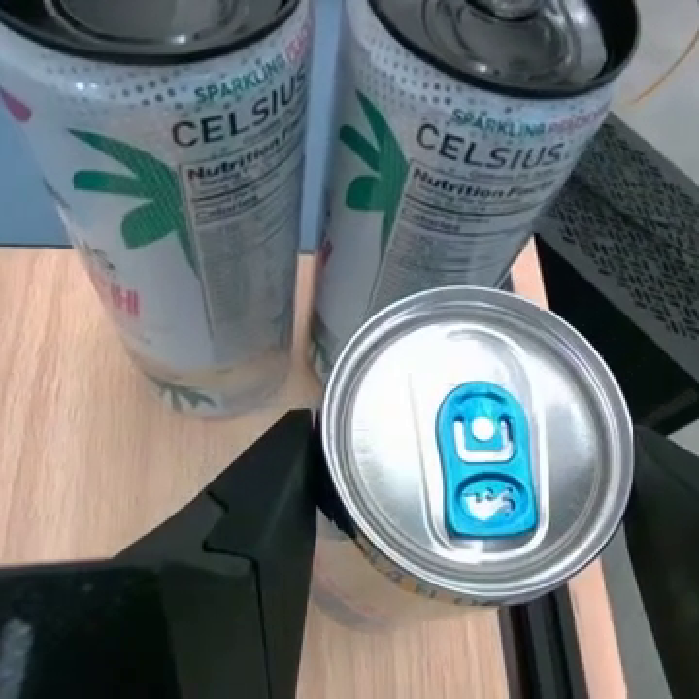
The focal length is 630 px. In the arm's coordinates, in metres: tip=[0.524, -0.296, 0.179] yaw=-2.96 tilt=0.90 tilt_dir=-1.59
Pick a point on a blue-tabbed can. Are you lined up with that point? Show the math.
Blue-tabbed can: pixel (478, 461)
Where the gripper would land, going straight down: (482, 458)
Gap right in the image ≈ -0.003 m
Gap up in the image ≈ -0.004 m
Image right, in the arm's axes = (cos(yaw), sin(yaw)) = (cos(-2.96), sin(-2.96)) = (-0.984, -0.181)
Image up, in the arm's axes = (-sin(yaw), cos(yaw)) = (0.181, -0.984)
Move = gap right · image right + gap up · image up = -0.003 · (-0.984, -0.181) + (-0.004) · (0.181, -0.984) = (0.002, 0.004) m
Target = tip + move = (0.524, -0.296) + (0.002, 0.004) = (0.526, -0.292) m
Length of the move = √(0.002² + 0.004²) = 0.004 m
Lined up (within 0.02 m)? 0.004 < 0.02, so yes
